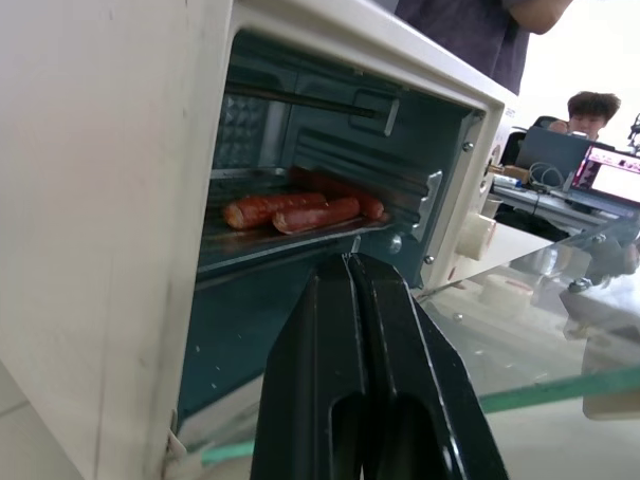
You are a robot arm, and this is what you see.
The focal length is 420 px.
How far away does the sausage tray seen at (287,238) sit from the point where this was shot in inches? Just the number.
12.3

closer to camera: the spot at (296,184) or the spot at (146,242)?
spot at (146,242)

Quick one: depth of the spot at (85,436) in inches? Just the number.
6.1

